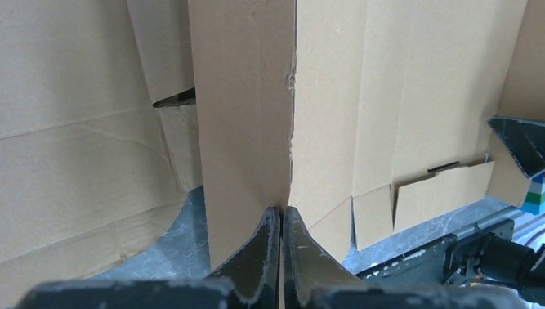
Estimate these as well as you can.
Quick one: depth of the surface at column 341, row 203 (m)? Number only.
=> 0.315
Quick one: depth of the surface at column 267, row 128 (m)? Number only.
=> 0.145
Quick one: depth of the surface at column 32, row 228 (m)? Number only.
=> 0.187
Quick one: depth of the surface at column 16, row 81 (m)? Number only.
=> 0.175
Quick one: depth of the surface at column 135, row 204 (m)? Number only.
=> 0.217
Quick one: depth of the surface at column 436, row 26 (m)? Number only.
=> 0.315
